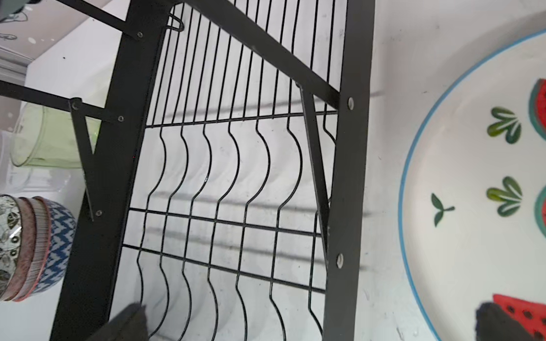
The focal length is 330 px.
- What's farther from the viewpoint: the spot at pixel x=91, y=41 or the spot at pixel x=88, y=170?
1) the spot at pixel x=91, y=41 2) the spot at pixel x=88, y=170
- 1)
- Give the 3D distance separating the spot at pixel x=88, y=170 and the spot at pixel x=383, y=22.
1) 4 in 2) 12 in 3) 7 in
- 2)
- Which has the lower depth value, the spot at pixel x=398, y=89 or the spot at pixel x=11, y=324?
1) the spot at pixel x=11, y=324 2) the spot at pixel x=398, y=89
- 2)
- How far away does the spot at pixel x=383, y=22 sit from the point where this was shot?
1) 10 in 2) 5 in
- 1)
